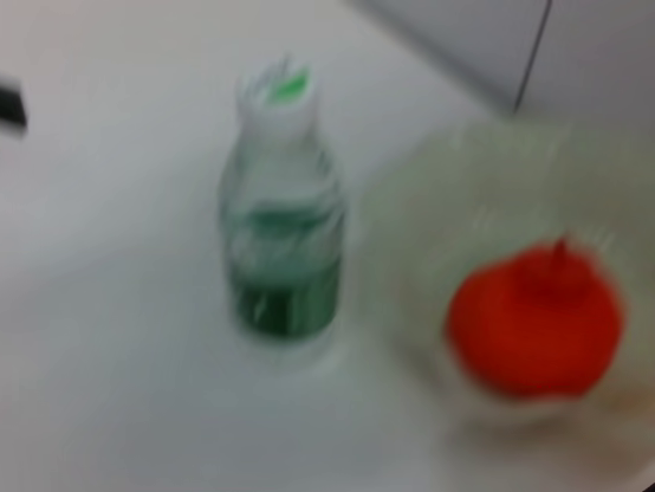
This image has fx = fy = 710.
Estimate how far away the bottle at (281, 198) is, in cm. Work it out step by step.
Real span ≈ 5.6 cm
Endpoints: (219, 198), (344, 198)
Span in pixels = 344 − 219 = 125 px
Distance = focal length × real span / span in pixels = 710 × 5.6 / 125 = 31.8 cm
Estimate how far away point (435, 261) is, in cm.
43.6
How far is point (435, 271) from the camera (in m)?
0.433
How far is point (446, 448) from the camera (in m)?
0.369
